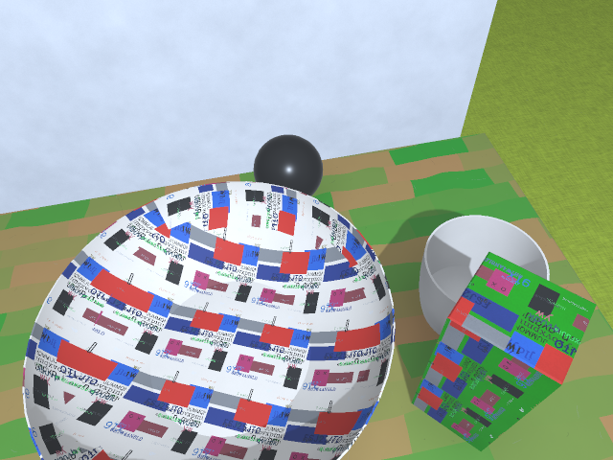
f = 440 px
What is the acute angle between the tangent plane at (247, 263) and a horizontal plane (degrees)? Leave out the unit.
32
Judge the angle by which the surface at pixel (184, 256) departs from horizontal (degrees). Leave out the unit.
38
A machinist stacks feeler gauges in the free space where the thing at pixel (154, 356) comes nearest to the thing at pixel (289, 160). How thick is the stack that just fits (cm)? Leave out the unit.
2.3
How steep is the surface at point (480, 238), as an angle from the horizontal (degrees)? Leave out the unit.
87
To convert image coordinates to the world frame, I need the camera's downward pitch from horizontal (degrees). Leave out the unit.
52
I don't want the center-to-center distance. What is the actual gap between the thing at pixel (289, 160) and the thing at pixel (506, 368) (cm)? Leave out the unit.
17.6
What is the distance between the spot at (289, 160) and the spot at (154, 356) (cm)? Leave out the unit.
19.7
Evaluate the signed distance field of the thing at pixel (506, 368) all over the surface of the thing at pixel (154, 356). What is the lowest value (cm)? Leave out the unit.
2.0
